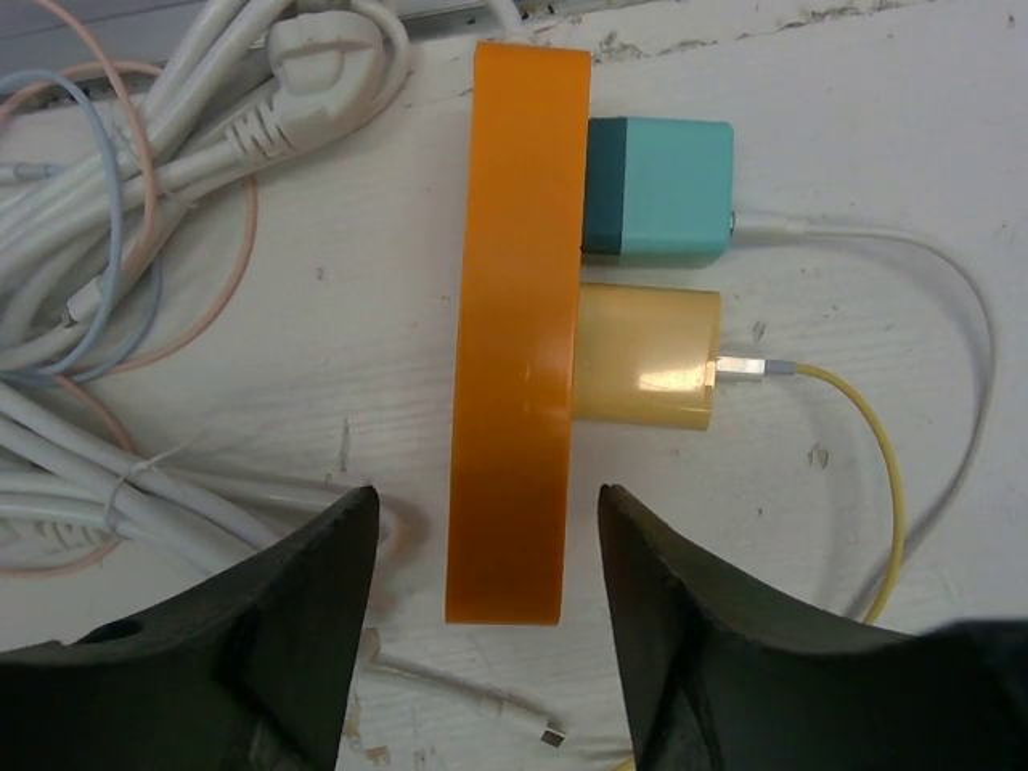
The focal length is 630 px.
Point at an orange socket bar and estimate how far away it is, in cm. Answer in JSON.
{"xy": [530, 119], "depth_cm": 16.0}
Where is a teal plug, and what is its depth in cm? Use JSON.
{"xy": [659, 175], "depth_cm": 17.9}
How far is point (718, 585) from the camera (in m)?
0.086
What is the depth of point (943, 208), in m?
0.200
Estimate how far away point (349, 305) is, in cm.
21.2
